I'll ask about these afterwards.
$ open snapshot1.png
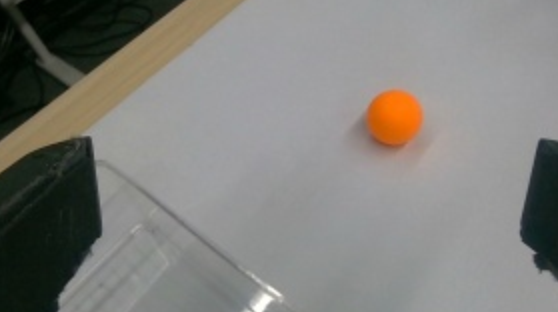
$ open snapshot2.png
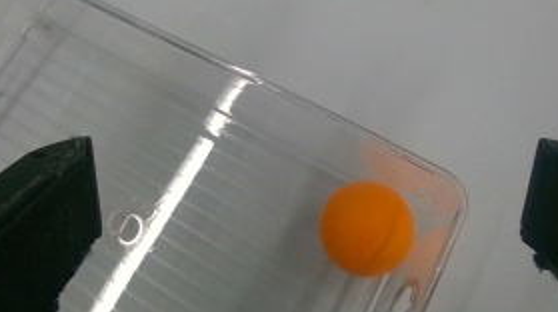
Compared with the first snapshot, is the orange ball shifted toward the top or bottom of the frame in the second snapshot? bottom
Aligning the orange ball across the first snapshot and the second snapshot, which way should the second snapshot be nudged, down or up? up
